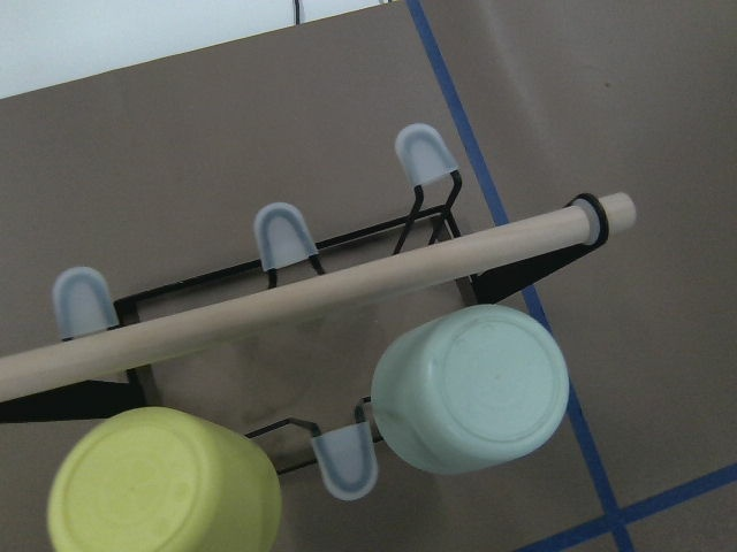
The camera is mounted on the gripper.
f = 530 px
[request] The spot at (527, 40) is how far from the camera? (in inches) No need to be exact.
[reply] 16 inches
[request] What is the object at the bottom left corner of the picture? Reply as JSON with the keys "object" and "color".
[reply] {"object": "upside-down cup", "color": "yellow-green"}
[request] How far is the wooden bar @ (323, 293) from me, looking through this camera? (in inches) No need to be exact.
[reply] 7 inches
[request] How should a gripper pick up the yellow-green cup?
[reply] Grip it gently around its sides and lift it clear of the rack without knocking the bar or the other cup.
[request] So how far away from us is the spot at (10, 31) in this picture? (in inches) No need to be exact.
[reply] 20 inches
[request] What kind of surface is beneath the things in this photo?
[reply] They are over a flat, plain grey-brown surface marked with strips of blue tape.
